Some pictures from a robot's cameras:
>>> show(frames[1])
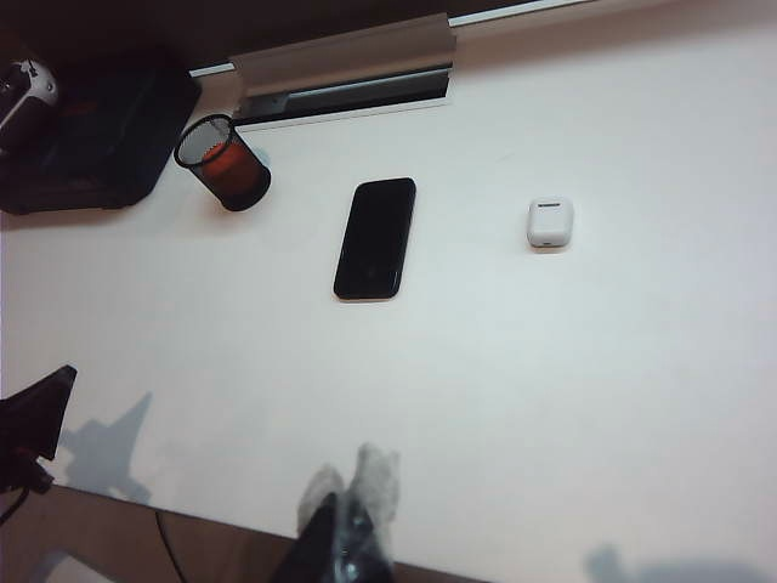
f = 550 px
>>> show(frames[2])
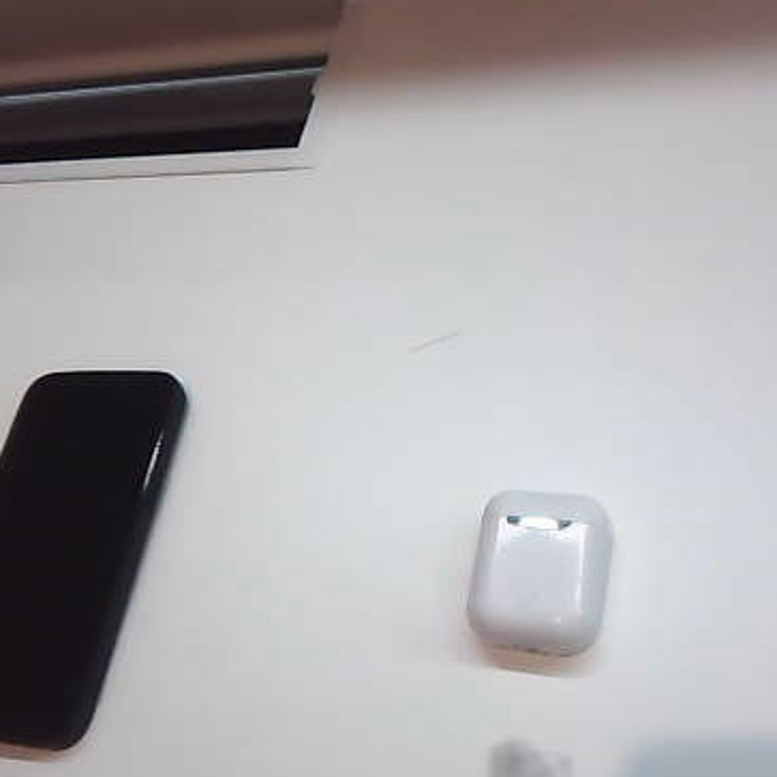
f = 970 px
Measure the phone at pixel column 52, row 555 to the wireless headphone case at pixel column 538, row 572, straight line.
19.9 cm

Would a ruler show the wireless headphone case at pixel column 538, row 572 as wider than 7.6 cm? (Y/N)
N

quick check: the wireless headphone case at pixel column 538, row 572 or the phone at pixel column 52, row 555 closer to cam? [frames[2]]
the wireless headphone case

